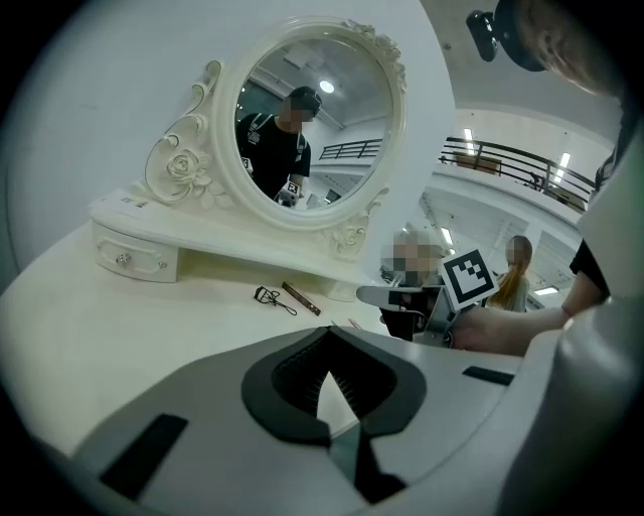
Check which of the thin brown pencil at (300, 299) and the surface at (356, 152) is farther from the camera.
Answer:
the surface at (356, 152)
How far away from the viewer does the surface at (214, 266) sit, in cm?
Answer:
31.5 centimetres
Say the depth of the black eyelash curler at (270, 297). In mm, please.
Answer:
315 millimetres
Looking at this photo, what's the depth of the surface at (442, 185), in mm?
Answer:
2101 millimetres
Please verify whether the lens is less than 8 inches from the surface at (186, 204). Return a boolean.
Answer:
false
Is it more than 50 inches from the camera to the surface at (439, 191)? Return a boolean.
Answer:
true
